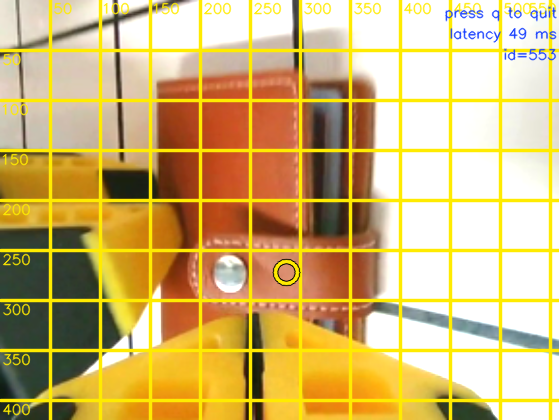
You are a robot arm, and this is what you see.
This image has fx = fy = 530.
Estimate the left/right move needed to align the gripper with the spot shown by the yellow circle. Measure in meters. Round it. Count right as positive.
0.01
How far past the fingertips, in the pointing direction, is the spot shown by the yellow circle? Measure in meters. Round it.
0.04
